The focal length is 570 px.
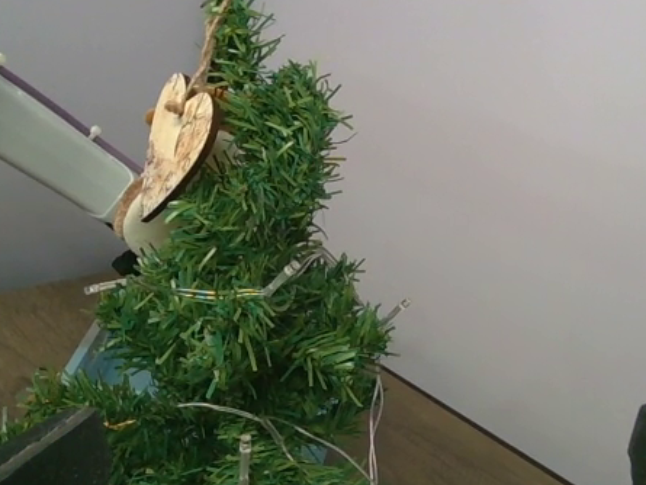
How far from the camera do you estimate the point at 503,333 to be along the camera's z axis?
2.539ft

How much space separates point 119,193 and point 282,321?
0.300m

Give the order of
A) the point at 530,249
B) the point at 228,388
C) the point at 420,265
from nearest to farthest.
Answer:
the point at 228,388 → the point at 530,249 → the point at 420,265

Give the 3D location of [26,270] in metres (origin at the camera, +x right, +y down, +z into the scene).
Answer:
(-0.476, 0.045, 0.938)

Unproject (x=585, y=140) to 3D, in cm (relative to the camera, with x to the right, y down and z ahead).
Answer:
(31.9, -12.4, 66.6)

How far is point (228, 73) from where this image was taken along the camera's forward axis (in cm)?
28.6

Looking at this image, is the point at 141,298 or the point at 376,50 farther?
the point at 376,50

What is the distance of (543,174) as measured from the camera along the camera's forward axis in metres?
0.706

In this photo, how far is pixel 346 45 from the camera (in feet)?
2.846

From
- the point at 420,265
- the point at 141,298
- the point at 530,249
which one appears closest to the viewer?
the point at 141,298

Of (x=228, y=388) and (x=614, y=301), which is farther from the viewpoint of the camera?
(x=614, y=301)

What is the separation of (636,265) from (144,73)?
2.607ft

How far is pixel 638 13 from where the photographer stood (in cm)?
60.9

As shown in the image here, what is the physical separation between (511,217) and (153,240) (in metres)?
0.531

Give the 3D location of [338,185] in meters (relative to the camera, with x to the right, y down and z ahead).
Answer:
(0.027, -0.093, 0.916)

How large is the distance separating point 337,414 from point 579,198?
1.708ft

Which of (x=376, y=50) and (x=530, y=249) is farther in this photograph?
(x=376, y=50)

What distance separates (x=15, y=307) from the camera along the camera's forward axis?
81.8cm

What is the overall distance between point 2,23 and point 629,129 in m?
0.807

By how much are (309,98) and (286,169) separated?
0.039m

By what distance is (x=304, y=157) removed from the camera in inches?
11.63

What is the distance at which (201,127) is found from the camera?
0.885 feet

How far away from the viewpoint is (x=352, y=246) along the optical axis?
918 mm
